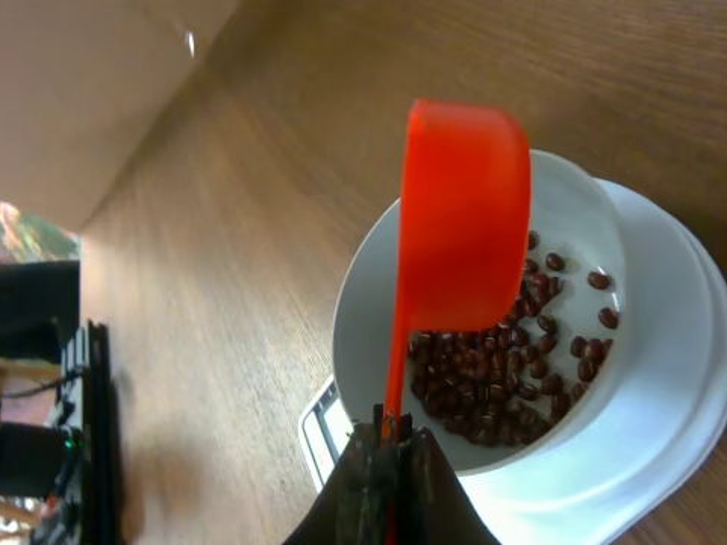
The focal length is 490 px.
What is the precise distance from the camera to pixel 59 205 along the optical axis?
35.61 inches

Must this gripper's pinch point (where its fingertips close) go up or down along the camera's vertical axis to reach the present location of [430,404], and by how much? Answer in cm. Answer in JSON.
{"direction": "down", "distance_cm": 1.9}

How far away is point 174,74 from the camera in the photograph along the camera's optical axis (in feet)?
2.808

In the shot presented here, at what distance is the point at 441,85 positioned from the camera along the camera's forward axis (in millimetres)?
371

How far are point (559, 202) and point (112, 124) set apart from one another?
875mm

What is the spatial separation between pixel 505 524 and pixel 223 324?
0.320 metres

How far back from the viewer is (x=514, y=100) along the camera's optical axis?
0.311m

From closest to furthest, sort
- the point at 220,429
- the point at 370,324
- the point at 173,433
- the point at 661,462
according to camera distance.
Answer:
the point at 661,462
the point at 370,324
the point at 220,429
the point at 173,433

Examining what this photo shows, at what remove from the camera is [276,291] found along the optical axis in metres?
0.412

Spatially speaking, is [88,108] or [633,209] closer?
[633,209]

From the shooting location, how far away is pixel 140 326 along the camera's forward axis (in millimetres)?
574

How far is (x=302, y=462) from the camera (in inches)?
12.36

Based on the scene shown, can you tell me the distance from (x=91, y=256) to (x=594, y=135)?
2.591 feet

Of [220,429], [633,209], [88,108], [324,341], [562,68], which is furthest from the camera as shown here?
[88,108]

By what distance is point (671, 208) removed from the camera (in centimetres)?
21.5

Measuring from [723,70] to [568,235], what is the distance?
0.421 feet

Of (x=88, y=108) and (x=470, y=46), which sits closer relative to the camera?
(x=470, y=46)

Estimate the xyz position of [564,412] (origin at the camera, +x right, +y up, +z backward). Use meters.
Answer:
(0.071, -0.049, -0.167)

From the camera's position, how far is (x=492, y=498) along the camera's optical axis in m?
0.186

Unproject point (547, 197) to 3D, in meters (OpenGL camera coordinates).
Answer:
(0.071, 0.029, -0.185)

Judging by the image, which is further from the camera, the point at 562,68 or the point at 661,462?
the point at 562,68

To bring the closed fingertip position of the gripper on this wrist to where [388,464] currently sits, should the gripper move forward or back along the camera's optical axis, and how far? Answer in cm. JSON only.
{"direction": "back", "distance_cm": 1.9}

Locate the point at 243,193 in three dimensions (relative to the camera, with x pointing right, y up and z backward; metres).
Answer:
(-0.125, 0.084, -0.530)

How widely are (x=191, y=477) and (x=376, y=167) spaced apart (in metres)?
0.281

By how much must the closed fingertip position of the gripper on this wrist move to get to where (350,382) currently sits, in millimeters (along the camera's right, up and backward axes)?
(-12, -8, -100)

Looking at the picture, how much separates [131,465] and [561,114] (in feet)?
1.515

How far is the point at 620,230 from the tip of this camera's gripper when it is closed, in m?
0.097
